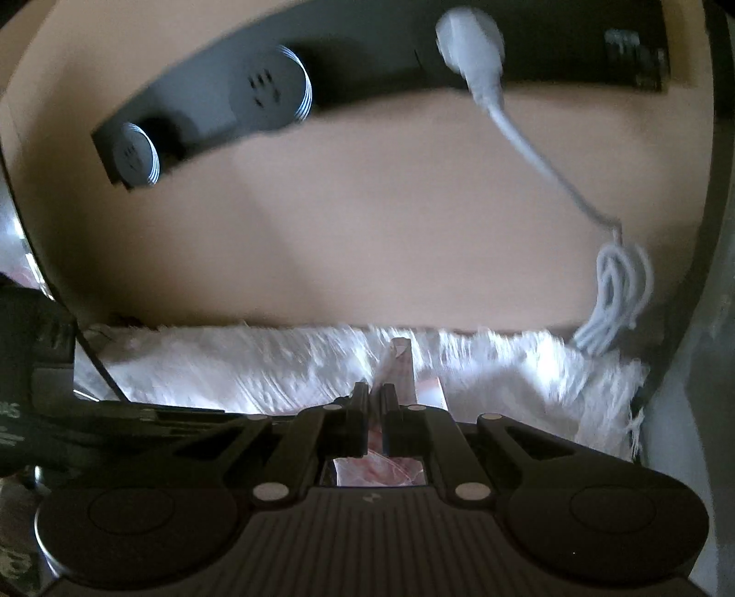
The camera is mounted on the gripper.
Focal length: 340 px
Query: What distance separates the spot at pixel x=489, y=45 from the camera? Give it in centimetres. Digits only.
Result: 11
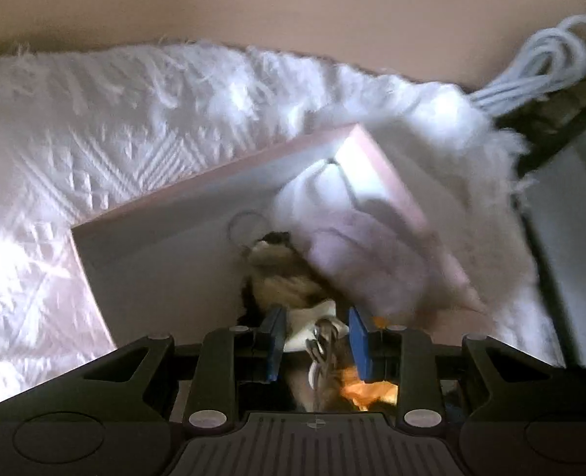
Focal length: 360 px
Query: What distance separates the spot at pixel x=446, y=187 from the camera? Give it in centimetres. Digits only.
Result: 31
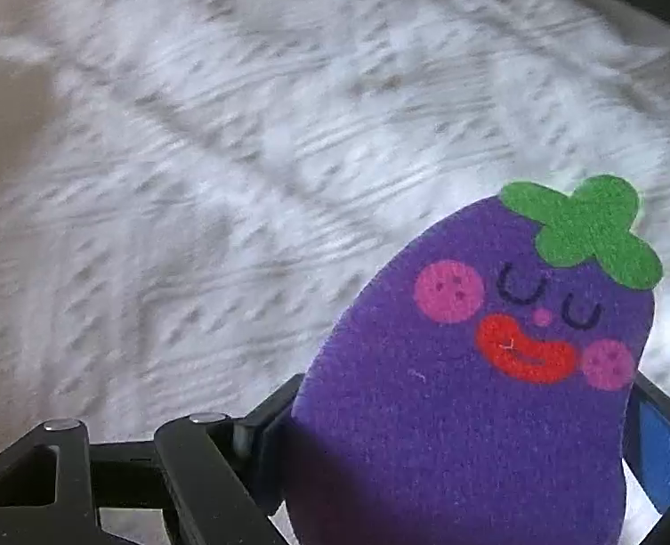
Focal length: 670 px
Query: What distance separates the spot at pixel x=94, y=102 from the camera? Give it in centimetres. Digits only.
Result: 31
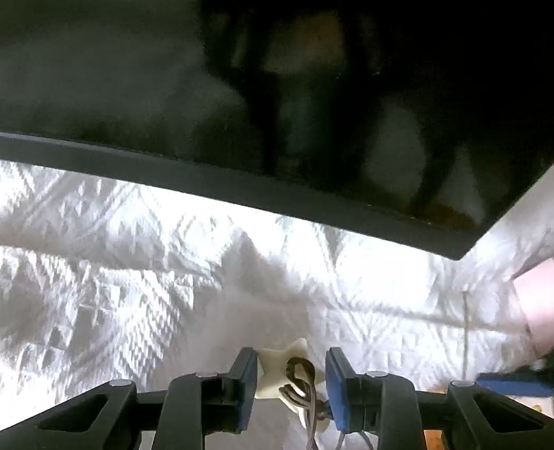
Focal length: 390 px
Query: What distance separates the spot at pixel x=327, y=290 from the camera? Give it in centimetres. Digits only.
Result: 26
